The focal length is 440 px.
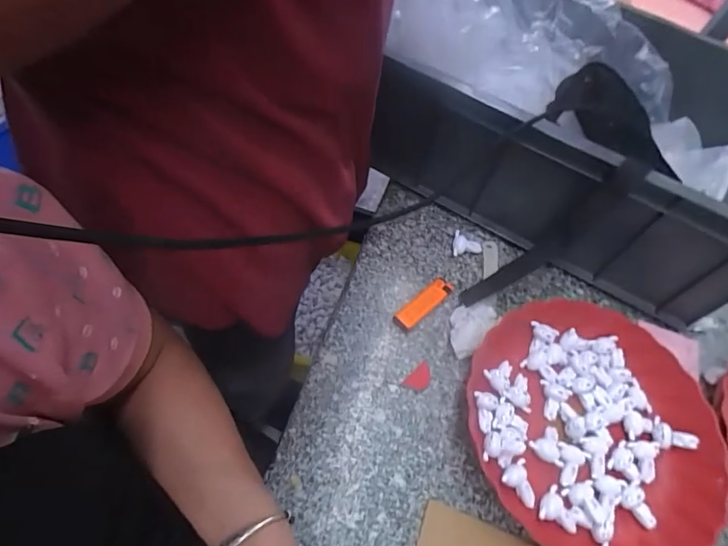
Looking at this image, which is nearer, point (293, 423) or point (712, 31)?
point (293, 423)

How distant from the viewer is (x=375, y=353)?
471mm

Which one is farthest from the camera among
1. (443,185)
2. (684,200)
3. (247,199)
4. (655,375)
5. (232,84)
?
(443,185)

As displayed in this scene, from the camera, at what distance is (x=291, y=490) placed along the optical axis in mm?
389

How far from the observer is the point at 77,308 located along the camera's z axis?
0.802 feet

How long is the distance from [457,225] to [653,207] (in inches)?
8.60

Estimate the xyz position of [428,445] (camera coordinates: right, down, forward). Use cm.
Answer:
(6.2, 16.6, 42.7)

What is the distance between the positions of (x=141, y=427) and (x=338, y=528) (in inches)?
7.19

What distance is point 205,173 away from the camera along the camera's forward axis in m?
0.29

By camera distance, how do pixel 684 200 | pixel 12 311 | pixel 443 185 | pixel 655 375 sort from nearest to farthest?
pixel 12 311 → pixel 684 200 → pixel 655 375 → pixel 443 185

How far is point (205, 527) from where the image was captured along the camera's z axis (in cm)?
31.9

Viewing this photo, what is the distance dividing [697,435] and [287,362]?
0.43 metres

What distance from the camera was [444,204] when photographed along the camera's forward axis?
1.938ft

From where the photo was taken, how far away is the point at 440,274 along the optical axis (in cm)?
54.0

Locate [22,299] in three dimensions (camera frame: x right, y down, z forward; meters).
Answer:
(-0.156, 0.012, 0.204)

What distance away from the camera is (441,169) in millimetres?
554

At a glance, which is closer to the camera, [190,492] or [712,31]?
[190,492]

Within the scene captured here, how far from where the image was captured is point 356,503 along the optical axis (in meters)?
0.39

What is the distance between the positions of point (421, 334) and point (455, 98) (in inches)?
10.01

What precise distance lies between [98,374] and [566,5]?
0.70 m

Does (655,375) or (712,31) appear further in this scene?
(712,31)

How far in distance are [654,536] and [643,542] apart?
0.01m

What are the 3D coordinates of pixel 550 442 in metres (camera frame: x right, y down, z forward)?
(0.180, 0.163, 0.427)
